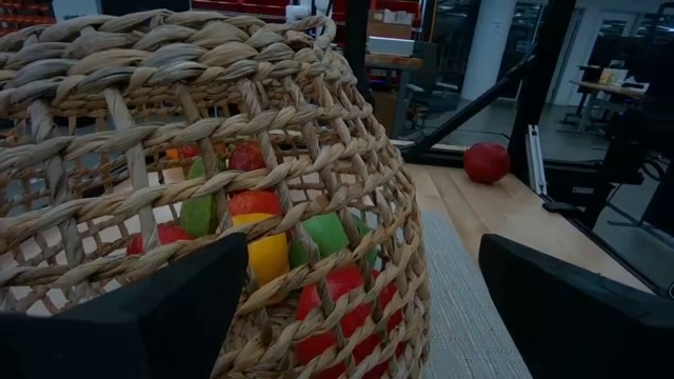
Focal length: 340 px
Prompt: Which sits closer to the camera, pixel x=442, y=243 or pixel x=469, y=219, in this frame?
Response: pixel x=442, y=243

Prompt: Estimate the camera's range to pixel x=541, y=291. A rough figure will do.
Response: approx. 80 mm

Prompt: Could you tell me how far apart pixel x=198, y=332 and pixel x=225, y=125 really are? A rough figure will do.
Response: approx. 59 mm

